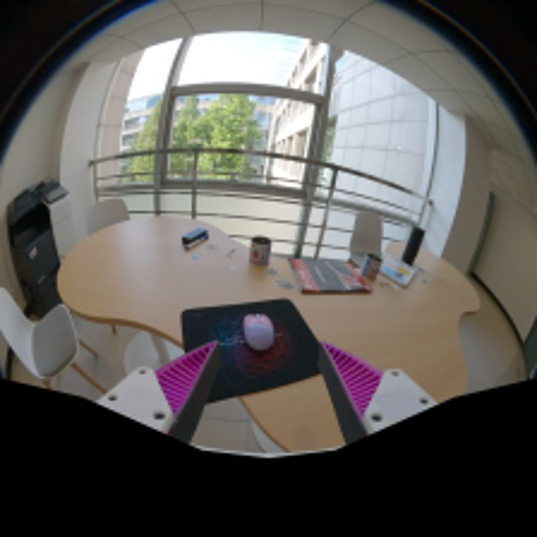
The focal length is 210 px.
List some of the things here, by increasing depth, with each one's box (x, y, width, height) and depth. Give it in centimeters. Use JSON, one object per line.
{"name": "pink computer mouse", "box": [242, 314, 31, 36], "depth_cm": 42.1}
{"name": "black mouse pad", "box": [182, 300, 137, 103], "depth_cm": 42.5}
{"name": "mug", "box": [249, 235, 22, 31], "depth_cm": 70.7}
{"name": "red and black book", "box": [290, 259, 82, 33], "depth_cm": 72.6}
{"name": "mug", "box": [362, 254, 19, 26], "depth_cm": 74.3}
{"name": "black cylindrical bottle", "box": [403, 228, 21, 38], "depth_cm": 90.4}
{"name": "white chair", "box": [86, 199, 43, 36], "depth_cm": 109.6}
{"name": "white chair", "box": [125, 331, 60, 43], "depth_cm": 110.8}
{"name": "white chair", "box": [350, 211, 34, 55], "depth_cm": 167.7}

